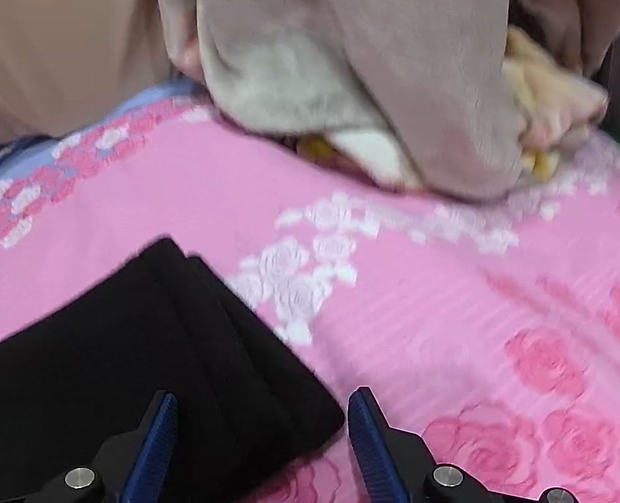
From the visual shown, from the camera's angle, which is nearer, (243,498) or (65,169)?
(243,498)

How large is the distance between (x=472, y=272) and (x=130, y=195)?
230 mm

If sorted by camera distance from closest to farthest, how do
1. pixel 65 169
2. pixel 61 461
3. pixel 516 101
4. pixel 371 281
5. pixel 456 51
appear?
pixel 61 461 < pixel 371 281 < pixel 456 51 < pixel 516 101 < pixel 65 169

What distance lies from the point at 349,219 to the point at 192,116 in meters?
0.212

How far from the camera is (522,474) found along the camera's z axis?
0.337ft

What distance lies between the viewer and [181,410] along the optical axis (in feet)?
0.406

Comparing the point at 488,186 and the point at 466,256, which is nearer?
the point at 466,256

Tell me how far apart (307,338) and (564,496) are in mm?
113

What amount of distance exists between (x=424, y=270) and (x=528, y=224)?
0.132 metres

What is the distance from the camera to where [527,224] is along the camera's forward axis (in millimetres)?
252

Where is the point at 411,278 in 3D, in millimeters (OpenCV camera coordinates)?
(45, 11, 172)

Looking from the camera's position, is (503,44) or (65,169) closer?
(503,44)

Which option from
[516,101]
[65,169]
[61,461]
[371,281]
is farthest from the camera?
[65,169]

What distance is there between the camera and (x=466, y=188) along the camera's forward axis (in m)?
0.257

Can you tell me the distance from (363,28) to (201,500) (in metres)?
0.265

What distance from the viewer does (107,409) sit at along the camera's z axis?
12.6 cm

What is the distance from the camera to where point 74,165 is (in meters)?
0.326

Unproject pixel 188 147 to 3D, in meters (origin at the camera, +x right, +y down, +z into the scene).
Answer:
(-0.094, -0.085, 0.302)

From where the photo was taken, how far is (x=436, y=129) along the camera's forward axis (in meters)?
0.240

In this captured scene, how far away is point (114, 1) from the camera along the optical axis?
31.2 cm

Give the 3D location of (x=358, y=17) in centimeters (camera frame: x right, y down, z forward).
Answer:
(3.5, -15.2, 22.6)

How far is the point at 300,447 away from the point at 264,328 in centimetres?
4.9

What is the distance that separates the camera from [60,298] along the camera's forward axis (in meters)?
0.204
